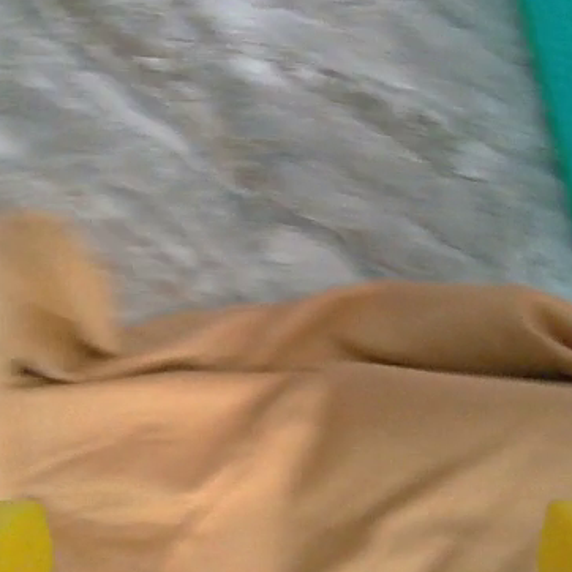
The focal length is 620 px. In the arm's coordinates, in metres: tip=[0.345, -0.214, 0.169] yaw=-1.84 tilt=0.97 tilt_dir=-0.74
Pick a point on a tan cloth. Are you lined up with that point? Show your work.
Tan cloth: pixel (293, 492)
Spot straight below the gripper: (48, 543)
Offset right in the picture ≈ 0.077 m
Offset up in the picture ≈ 0.019 m
Picture right, in the arm's axes = (cos(yaw), sin(yaw)) = (cos(-1.84), sin(-1.84)) = (-0.266, -0.964)
Picture up, in the arm's axes = (-sin(yaw), cos(yaw)) = (0.964, -0.266)
Move = offset right × picture right + offset up × picture up = 0.077 × (-0.266, -0.964) + 0.019 × (0.964, -0.266) = (-0.002, -0.079) m
Target = tip + move = (0.345, -0.214) + (-0.002, -0.079) = (0.343, -0.293) m
Distance to move = √((-0.002)² + (-0.079)²) = 0.079 m
Lined up (within 0.02 m)? 0.079 ≥ 0.02, so no
